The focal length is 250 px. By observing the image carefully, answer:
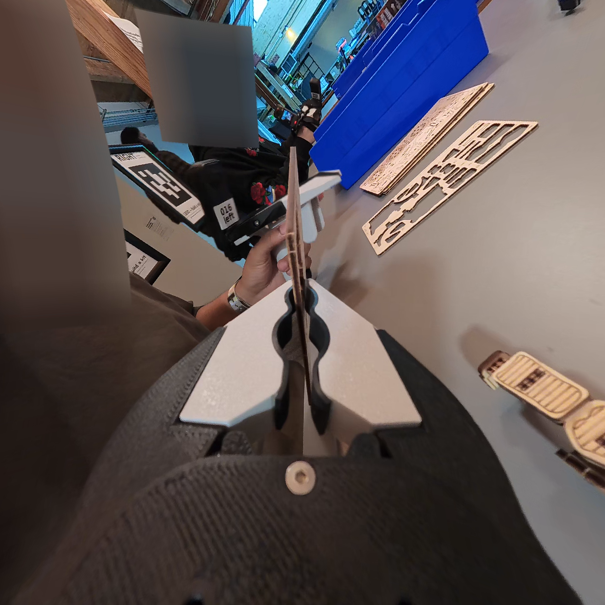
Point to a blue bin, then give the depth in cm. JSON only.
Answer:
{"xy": [409, 85], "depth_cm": 38.5}

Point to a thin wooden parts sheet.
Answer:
(296, 235)

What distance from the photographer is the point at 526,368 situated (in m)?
0.093

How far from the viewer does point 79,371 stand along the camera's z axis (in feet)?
0.700

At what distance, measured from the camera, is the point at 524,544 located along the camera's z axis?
0.147 feet

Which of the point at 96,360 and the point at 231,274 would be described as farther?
the point at 231,274

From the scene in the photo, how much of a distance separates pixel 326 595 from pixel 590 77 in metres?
0.354

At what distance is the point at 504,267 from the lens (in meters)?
0.165

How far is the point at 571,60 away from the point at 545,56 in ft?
0.154

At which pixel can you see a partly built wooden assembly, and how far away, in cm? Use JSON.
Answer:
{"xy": [537, 389], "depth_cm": 8.7}

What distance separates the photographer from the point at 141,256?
72.0cm

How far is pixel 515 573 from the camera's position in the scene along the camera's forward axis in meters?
0.039

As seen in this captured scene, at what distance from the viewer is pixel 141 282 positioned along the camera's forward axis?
337mm

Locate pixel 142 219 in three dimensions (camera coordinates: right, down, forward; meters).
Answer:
(-2.151, -1.112, 3.414)

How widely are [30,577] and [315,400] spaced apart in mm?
207

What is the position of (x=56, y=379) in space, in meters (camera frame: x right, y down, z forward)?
(-0.195, 0.061, 0.201)

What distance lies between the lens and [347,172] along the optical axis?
1.557ft

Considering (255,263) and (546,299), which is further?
(255,263)

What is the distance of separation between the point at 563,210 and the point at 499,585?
204mm

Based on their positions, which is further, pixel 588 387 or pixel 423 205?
pixel 423 205
